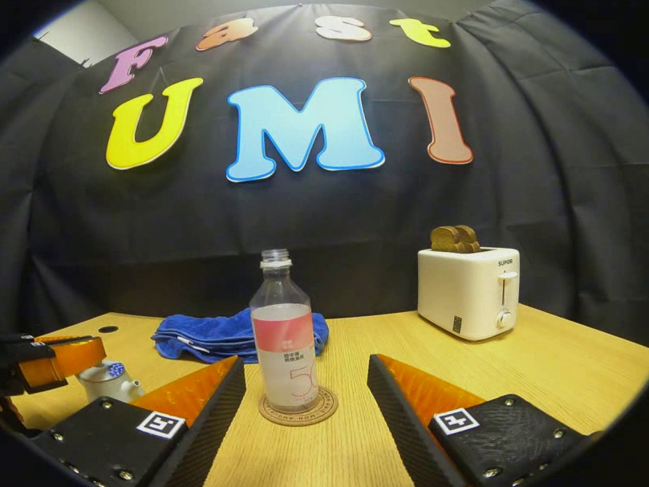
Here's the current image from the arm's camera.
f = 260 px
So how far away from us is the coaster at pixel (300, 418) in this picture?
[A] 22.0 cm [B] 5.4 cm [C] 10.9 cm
A
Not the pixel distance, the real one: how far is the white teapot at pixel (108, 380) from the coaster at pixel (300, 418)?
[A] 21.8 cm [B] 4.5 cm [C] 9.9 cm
A
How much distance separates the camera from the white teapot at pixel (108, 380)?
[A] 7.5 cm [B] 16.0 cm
B
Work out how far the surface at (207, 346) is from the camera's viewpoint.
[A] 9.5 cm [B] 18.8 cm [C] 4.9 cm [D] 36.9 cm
D
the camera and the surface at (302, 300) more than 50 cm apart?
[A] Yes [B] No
B
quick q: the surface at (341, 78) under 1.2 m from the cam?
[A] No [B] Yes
B
